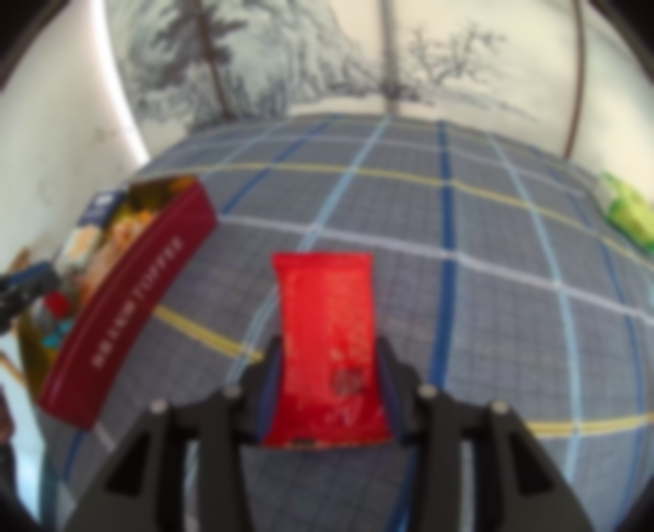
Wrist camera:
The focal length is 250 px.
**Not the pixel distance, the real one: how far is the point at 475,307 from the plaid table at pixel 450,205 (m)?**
0.111m

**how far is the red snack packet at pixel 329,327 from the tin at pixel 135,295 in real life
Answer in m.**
0.141m

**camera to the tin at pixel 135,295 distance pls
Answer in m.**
0.142m

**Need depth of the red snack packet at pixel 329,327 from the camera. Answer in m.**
0.121m

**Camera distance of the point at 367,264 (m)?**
0.149m

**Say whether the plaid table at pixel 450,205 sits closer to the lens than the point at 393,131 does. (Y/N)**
Y

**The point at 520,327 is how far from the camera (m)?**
0.122m

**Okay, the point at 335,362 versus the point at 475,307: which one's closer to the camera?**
the point at 335,362

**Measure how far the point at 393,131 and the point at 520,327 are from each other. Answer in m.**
0.349m

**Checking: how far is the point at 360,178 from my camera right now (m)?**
0.247m

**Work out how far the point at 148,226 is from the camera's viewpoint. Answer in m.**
0.145m

